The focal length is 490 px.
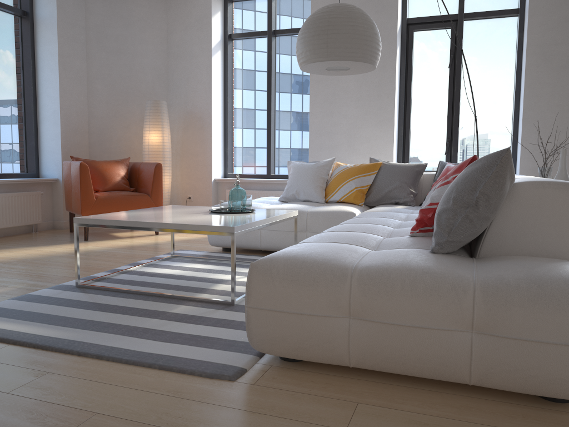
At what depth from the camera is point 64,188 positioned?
19.0 feet

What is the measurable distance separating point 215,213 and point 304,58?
122cm

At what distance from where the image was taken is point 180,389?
1708 mm

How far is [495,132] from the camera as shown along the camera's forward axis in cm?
561

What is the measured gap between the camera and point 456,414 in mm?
1555

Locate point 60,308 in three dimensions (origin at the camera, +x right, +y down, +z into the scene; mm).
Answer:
(-1182, 501, 2605)

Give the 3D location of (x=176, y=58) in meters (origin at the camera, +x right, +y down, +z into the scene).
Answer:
(-1.40, -2.01, 6.40)

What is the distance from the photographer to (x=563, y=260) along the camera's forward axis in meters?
1.86

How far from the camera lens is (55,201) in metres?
5.81

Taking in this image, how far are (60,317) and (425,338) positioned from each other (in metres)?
1.78

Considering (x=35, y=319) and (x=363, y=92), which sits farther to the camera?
(x=363, y=92)

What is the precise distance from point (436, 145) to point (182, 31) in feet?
11.5

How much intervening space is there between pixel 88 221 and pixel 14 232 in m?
2.91

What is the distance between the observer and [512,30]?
17.9ft

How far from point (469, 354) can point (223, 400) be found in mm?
830

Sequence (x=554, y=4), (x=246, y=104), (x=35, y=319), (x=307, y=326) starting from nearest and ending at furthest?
(x=307, y=326)
(x=35, y=319)
(x=554, y=4)
(x=246, y=104)

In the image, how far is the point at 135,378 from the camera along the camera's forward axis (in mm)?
1793

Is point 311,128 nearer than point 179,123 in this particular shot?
Yes

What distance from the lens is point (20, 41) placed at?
5.68 m

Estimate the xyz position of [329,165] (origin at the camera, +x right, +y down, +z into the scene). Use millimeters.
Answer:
(438, -465, 4762)

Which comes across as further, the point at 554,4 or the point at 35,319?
the point at 554,4

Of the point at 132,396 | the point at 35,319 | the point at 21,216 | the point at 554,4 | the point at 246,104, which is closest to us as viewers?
the point at 132,396

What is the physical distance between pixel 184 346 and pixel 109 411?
545 mm
